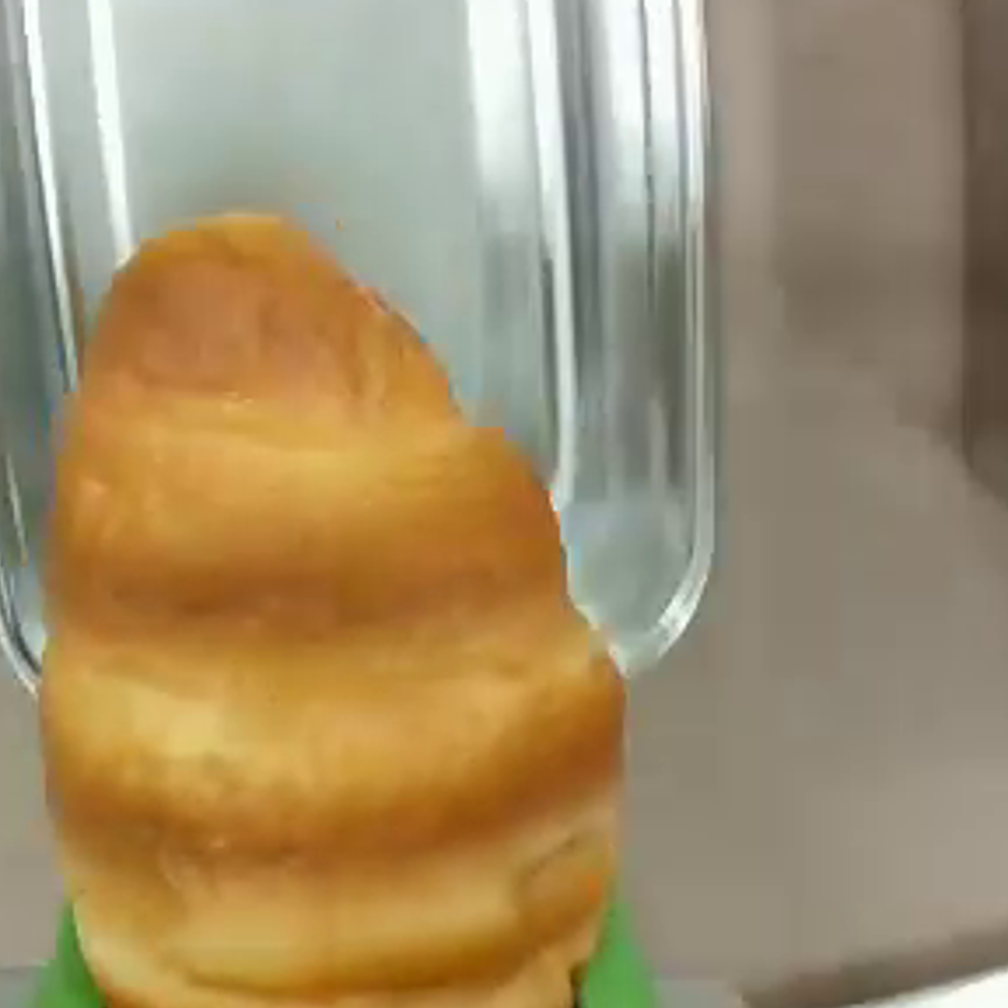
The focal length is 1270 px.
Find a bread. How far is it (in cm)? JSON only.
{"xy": [330, 705], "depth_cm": 9.2}
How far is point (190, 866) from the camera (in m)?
0.095
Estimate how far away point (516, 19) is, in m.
0.239
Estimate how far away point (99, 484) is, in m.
0.097
